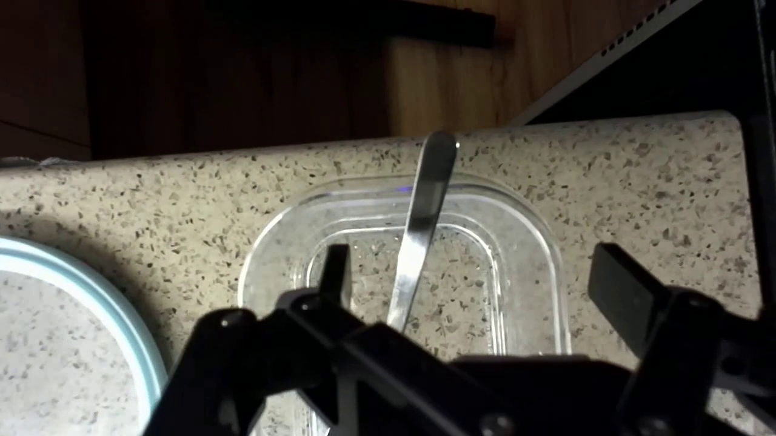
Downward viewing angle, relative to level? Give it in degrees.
87
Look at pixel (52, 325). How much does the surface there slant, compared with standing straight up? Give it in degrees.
89
